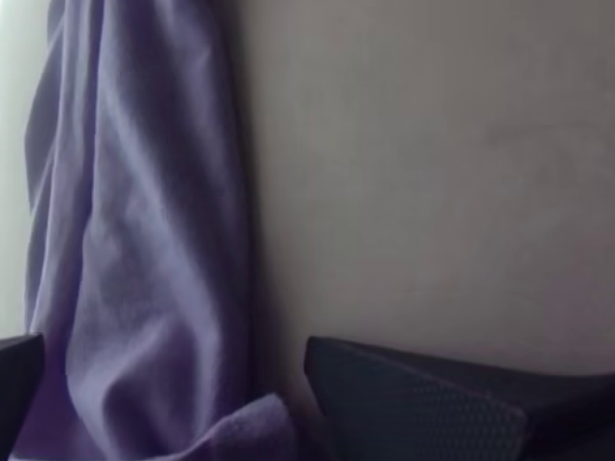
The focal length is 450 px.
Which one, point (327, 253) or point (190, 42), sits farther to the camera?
point (190, 42)

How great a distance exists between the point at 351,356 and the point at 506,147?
0.176 feet

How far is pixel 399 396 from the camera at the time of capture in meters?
0.07

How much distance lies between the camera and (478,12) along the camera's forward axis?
90 mm

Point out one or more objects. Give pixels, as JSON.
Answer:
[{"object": "shirt", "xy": [154, 266]}]

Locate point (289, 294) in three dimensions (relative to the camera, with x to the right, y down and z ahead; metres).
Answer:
(-0.004, 0.017, 0.116)

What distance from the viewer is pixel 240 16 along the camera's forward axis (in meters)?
0.13

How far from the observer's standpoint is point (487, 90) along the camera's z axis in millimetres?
90

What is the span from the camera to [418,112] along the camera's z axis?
0.10 m

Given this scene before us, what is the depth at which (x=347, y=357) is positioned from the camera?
92 millimetres

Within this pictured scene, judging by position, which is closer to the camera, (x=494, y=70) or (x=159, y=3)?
(x=494, y=70)

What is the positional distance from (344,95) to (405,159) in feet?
0.08

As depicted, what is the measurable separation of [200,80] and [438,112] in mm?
79

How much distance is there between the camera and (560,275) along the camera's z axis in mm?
79

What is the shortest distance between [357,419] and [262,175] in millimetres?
70

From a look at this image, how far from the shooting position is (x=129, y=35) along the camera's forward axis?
0.452ft

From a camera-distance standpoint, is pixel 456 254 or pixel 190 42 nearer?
pixel 456 254

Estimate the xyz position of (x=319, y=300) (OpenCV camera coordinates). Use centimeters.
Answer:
(0.3, 1.7, 11.1)
